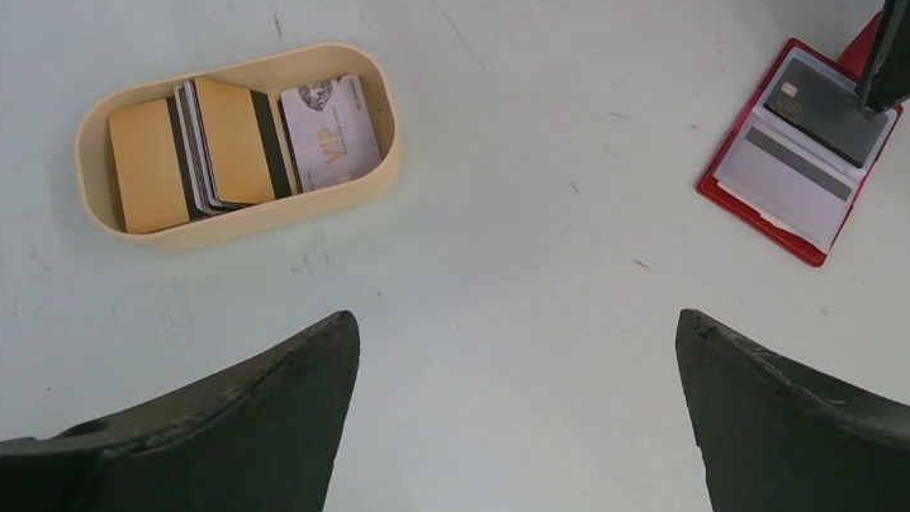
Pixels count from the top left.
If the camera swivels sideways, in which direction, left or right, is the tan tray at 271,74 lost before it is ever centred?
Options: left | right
right
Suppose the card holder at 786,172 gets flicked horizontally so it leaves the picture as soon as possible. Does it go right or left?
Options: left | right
right
